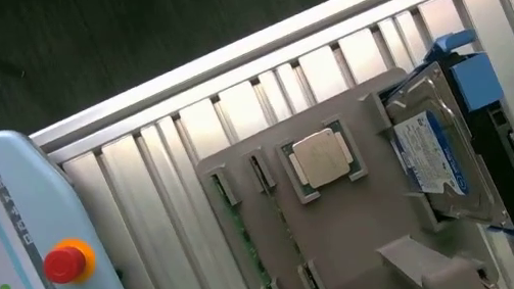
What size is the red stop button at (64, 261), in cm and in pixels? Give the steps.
Real span ~ 2.9 cm
Endpoints: (64, 246), (64, 283)
Apparent span = 283 - 246 = 37 px
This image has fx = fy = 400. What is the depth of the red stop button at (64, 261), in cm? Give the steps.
Depth = focal length * real span / apparent span = 400 * 2.9 / 37 = 31.4 cm
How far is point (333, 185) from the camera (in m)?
0.36
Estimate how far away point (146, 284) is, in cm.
37.2
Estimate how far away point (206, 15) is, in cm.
121.2
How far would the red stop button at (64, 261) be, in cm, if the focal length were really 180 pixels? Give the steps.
Depth = focal length * real span / apparent span = 180 * 2.9 / 37 = 14.1 cm
